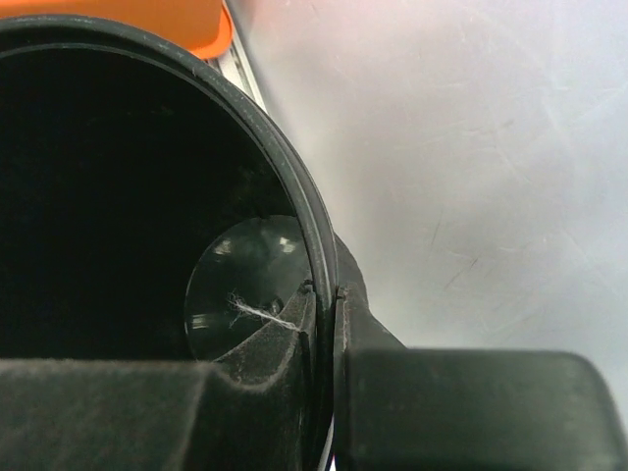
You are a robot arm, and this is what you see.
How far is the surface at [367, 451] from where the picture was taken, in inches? 1.1 inches.
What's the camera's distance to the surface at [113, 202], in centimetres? 24.6 centimetres.
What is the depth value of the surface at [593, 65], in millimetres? 250 millimetres.
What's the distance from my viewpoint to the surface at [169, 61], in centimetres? 16.5 centimetres.
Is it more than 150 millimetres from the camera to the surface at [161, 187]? Yes.
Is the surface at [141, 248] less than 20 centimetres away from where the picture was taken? No.
